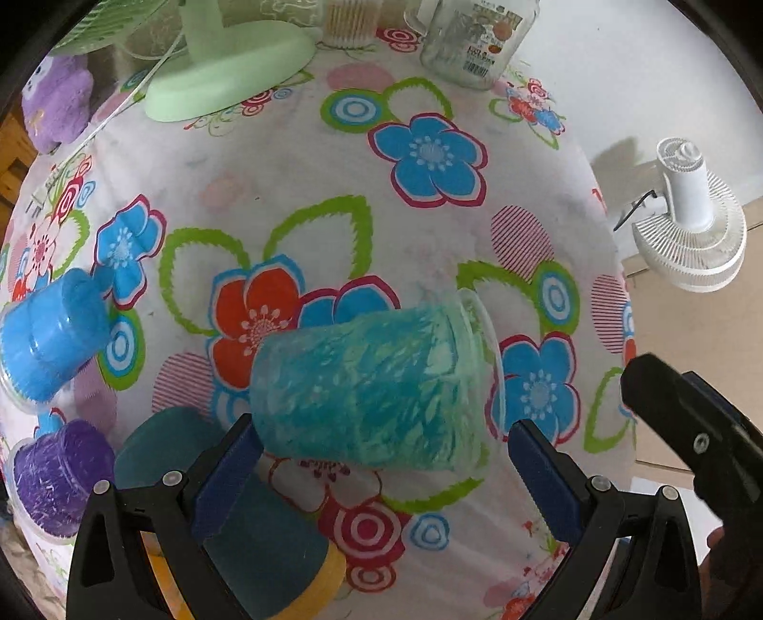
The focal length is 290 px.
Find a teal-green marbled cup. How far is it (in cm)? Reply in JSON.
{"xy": [377, 387], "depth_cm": 8.7}
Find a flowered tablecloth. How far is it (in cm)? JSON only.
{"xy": [295, 181], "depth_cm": 15.3}
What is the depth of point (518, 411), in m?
0.156
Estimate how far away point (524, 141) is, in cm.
18.9
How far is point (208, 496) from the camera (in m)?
0.063
